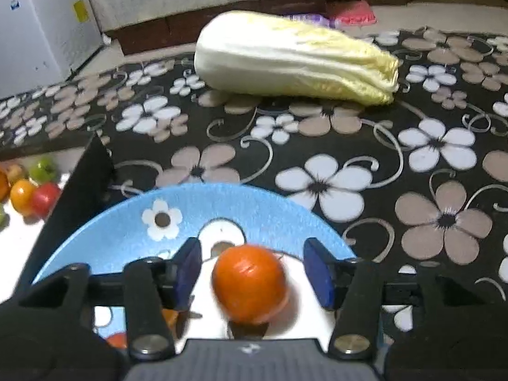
(1) Can you work out the 3D position of the orange mandarin relative to the camera? Please use x right, y down, z forward and give the numbers in millimeters.
Solution: (-1, 48, 129)
